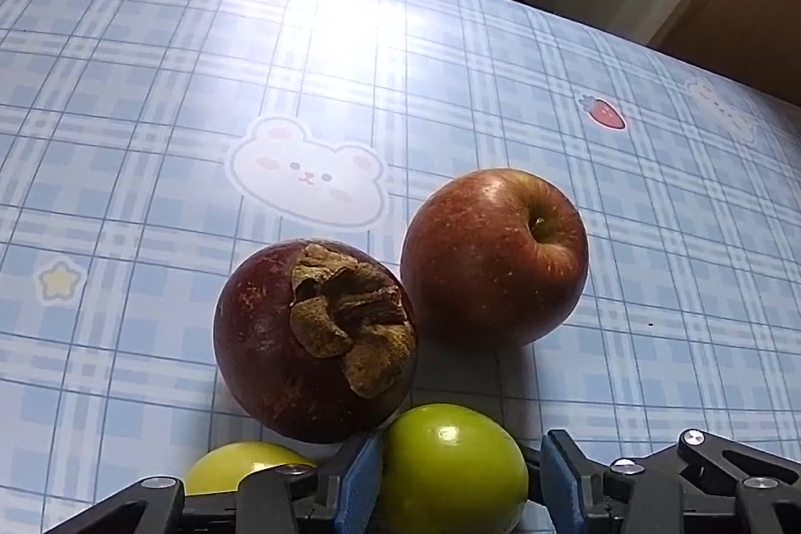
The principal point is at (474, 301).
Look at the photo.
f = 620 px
<question>Find the red apple in the camera frame (x forward, y left, z up) and report its coordinates in cm.</question>
<answer>(18.6, -1.2, 1.2)</answer>
<question>Give the dark mangosteen's coordinates in the camera frame, in cm, with axes x forward, y left, z up.</question>
<answer>(14.9, 3.5, -1.1)</answer>
